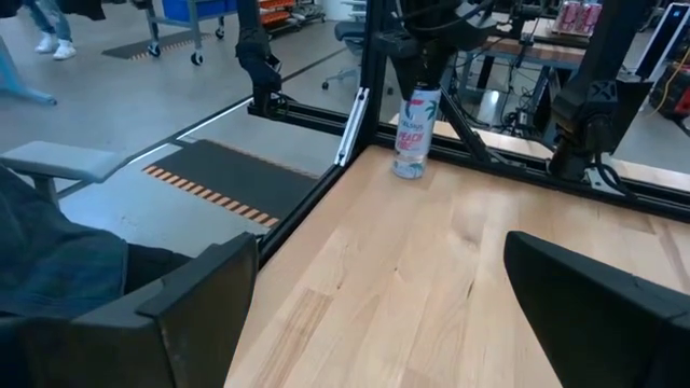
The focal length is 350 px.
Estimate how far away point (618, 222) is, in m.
0.525
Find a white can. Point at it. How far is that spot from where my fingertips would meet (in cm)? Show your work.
Where the fingertips would meet: pixel (377, 253), depth ~ 10.9 cm
White can: pixel (415, 119), depth ~ 53.4 cm
Forward = object depth - fingertip depth = 53.4 - 10.9 = 42.5 cm
Right of the fingertips ~ 9.9 cm
Down from the fingertips ~ -13.1 cm
Distance = sqrt(forward**2 + right**2 + down**2) = sqrt(42.5**2 + 9.9**2 + (-13.1)**2) = 45.6 cm
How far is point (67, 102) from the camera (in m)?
2.605
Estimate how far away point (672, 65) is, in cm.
299.6
